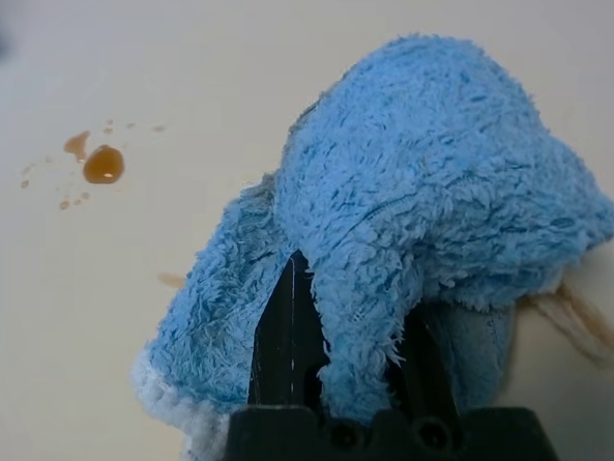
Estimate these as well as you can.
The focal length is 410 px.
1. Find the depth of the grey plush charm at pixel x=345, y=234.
Not visible
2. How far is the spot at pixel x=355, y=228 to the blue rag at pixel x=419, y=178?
1.6 centimetres
